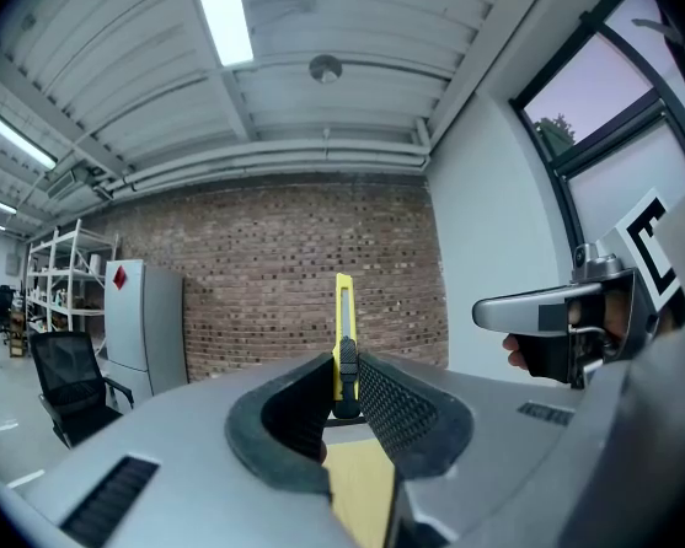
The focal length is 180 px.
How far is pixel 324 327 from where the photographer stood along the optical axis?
1.60 meters

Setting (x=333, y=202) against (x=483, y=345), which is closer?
(x=483, y=345)

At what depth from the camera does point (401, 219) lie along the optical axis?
1773 millimetres

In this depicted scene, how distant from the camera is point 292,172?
1.73 m

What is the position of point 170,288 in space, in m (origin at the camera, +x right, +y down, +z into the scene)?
(-1.496, 0.143, 1.280)

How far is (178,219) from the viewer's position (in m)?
1.55

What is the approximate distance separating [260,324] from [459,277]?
1.82 metres

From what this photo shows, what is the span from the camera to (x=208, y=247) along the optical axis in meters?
1.56

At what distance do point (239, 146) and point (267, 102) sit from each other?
46.1 cm

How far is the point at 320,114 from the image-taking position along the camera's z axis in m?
1.36

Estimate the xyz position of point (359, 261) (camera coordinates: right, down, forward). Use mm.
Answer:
(158, -118, 1690)

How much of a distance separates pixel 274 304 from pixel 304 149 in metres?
1.40

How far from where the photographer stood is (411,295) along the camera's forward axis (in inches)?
66.77

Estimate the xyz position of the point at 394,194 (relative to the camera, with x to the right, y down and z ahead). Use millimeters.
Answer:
(541, -827, 1799)

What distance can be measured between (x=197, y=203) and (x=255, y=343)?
1.56 metres

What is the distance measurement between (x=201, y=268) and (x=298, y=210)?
1099mm

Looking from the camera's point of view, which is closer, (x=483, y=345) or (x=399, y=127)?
(x=483, y=345)

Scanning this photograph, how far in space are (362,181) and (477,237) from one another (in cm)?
122.3

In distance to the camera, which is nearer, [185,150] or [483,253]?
[483,253]

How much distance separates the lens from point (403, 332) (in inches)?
65.04

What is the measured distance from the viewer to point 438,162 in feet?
5.22
